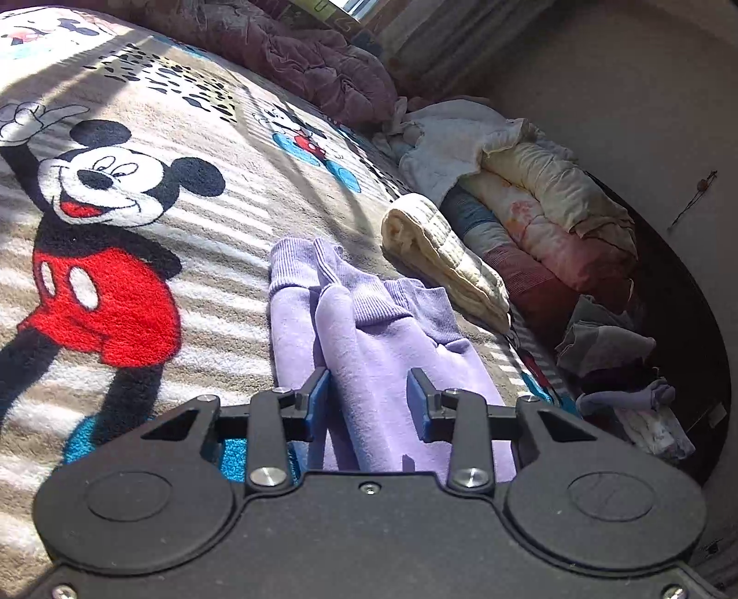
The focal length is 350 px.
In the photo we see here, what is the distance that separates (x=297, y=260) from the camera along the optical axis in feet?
0.743

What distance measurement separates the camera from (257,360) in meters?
0.174

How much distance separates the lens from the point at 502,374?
1.305 ft

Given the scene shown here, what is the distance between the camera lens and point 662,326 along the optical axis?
2.728 feet

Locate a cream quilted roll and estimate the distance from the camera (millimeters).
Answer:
(442,257), 457 millimeters

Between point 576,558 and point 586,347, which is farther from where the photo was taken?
point 586,347

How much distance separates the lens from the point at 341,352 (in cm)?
15.5

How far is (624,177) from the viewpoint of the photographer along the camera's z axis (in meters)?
1.108

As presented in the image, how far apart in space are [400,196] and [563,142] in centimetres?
113.3

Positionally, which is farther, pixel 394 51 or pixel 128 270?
pixel 394 51

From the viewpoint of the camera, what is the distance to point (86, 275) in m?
0.126

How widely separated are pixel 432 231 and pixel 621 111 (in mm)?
1481

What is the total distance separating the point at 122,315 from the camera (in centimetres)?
13.0

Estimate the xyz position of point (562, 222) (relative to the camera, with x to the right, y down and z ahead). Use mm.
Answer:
(450, -174, 707)

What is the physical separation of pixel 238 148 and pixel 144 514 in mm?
397

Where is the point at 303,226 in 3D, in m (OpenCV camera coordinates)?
(-0.064, -0.067, 0.320)

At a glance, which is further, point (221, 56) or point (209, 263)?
point (221, 56)

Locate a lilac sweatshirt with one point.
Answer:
[369,332]

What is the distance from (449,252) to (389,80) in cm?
117.0

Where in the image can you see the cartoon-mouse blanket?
(138,240)
